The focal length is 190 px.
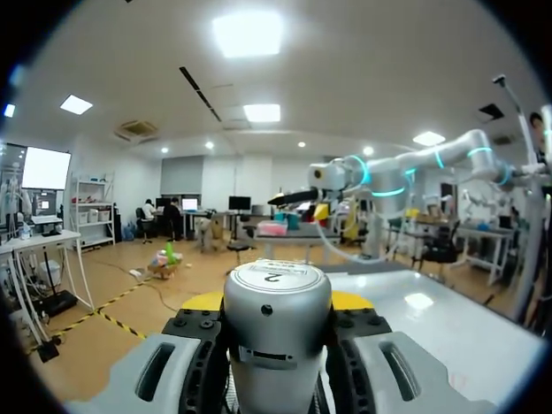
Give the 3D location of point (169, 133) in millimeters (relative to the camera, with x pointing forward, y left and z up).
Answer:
(3533, 2425, 1690)

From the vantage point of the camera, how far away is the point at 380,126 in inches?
122.23

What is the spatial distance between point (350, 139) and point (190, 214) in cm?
457.0

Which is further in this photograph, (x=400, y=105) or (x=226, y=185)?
(x=226, y=185)

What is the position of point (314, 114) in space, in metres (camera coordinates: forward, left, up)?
(3.041, -0.683, 1.671)

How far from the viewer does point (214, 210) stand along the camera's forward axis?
16.496ft

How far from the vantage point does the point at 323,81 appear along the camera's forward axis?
2049mm

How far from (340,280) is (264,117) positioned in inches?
129.52

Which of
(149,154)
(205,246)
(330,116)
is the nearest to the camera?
(330,116)

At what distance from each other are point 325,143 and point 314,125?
936 millimetres

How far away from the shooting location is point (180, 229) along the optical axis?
4.732 m

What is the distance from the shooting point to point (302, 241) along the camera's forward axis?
1.499 meters

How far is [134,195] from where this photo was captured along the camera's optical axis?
4.251 m

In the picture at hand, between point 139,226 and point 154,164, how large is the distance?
217.9 cm

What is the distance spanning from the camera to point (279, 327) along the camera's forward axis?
0.222 feet

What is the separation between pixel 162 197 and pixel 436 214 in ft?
24.028

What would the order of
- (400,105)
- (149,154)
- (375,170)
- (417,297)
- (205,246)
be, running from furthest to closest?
(149,154) → (205,246) → (400,105) → (375,170) → (417,297)

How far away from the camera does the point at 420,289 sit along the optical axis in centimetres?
39.1

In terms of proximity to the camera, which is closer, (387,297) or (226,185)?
(387,297)

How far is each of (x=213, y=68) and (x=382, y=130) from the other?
3.356m

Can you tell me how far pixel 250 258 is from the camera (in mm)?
3254

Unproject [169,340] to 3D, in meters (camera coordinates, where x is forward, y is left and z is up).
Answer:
(0.053, 0.044, -0.054)
